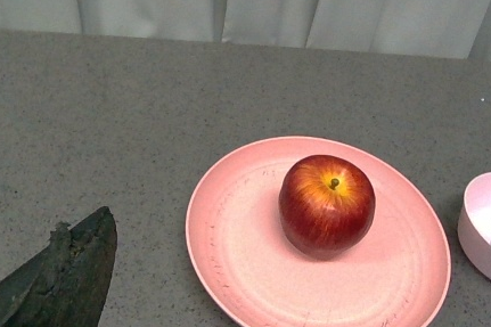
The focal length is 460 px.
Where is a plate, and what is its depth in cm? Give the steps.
Location: (362, 303)
Edge pixels: (196, 186), (439, 308)
Apparent size = sqrt((439 - 196)**2 + (308 - 186)**2) = 272 px
Physical size ~ 22.0 cm
Depth = focal length * physical size / apparent size = 460 * 22.0 / 272 = 37.2 cm
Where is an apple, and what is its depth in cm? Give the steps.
Location: (326, 201)
Edge pixels: (327, 155), (327, 258)
Apparent size = 258 - 155 = 103 px
Physical size ~ 8.3 cm
Depth = focal length * physical size / apparent size = 460 * 8.3 / 103 = 37.1 cm
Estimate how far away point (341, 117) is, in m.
0.56
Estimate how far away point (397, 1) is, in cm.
65.3
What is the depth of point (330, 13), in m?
0.65
